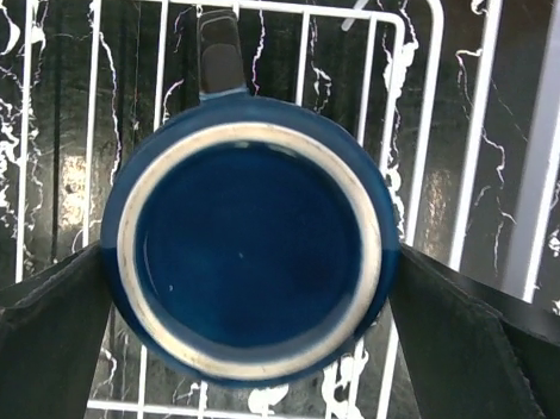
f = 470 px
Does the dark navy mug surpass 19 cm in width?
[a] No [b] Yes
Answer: [a]
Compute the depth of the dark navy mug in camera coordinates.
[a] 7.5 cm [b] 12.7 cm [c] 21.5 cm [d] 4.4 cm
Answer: [b]
